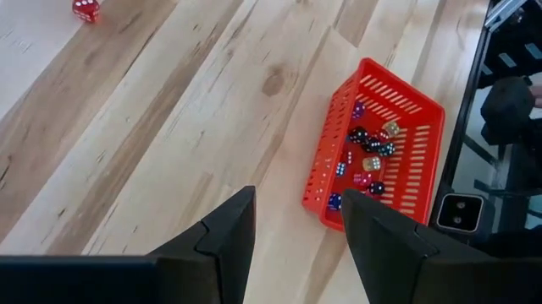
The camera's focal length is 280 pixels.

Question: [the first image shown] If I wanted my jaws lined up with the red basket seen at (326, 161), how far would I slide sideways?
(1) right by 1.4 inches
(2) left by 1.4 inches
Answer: (1) right by 1.4 inches

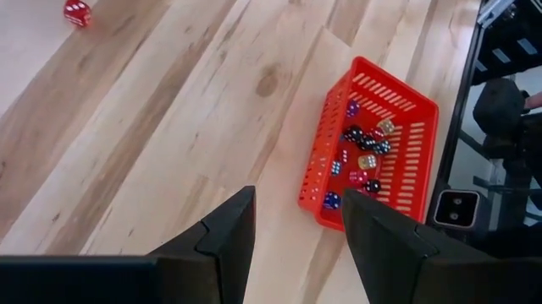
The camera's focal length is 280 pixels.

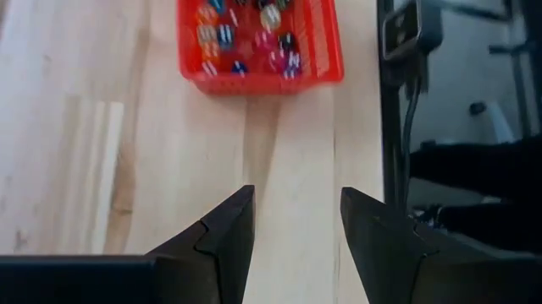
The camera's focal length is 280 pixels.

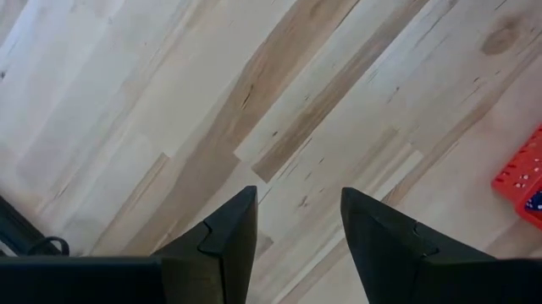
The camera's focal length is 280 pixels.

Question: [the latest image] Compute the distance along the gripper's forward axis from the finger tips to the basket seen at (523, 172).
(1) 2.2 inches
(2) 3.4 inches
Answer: (2) 3.4 inches

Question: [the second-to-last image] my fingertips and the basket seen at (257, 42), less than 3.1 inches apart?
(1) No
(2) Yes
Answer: (1) No

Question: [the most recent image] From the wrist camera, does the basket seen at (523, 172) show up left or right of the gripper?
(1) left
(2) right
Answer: (2) right

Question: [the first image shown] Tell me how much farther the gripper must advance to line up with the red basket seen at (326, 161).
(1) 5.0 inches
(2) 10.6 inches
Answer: (1) 5.0 inches

